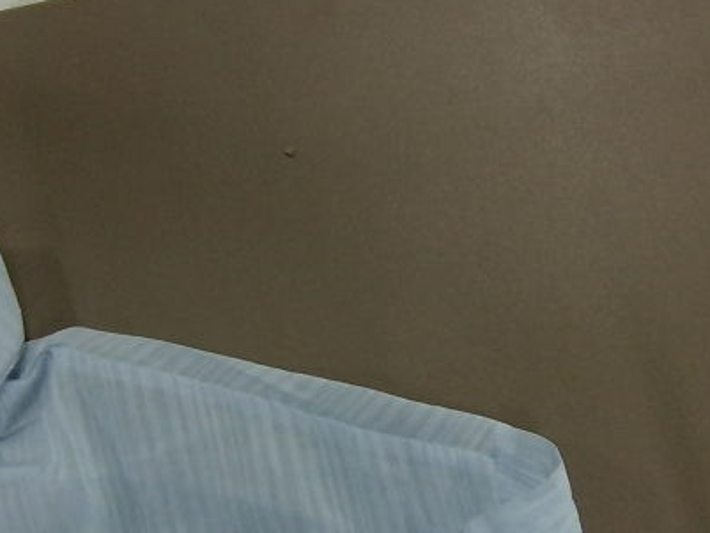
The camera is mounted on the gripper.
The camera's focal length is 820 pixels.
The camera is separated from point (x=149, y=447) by 0.266 m.
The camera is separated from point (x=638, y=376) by 0.251 m.
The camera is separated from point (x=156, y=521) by 0.262 m.
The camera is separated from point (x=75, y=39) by 0.305 m.
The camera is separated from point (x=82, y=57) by 0.303 m.
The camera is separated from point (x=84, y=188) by 0.292 m.
